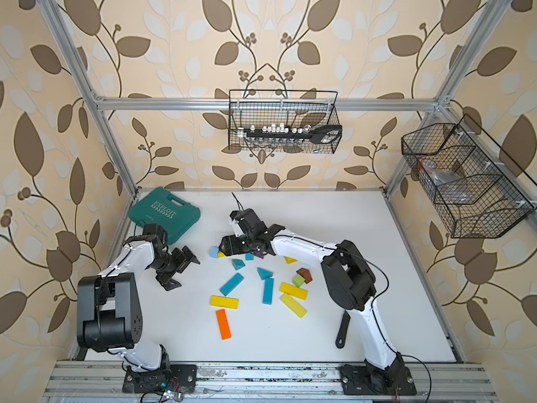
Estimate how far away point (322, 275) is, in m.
0.574
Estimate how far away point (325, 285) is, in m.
0.589
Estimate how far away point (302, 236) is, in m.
0.678
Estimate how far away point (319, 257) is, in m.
0.594
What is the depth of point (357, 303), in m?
0.569
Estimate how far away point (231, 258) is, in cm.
100.9
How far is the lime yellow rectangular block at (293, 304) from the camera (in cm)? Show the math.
Actual size ≈ 9.6 cm
Edges: (282, 294), (304, 315)
Apparent size = √((304 - 282)² + (315 - 294)²) = 30 px
Focal length ≈ 270 px
Depth = focal length × actual size / apparent size = 270 × 9.6 / 30 = 86.4 cm
